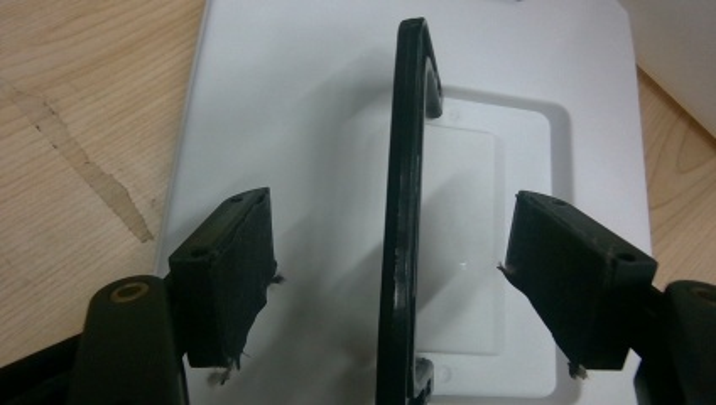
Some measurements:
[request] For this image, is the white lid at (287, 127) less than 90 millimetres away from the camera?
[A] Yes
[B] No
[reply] B
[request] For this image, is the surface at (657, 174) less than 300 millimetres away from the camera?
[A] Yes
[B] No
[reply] A
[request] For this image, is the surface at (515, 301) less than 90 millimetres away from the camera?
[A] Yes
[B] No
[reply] B
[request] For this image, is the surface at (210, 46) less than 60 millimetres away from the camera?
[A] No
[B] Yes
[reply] A
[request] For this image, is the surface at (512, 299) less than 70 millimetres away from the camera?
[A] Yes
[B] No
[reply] B
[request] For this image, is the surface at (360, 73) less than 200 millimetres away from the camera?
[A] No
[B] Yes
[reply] B
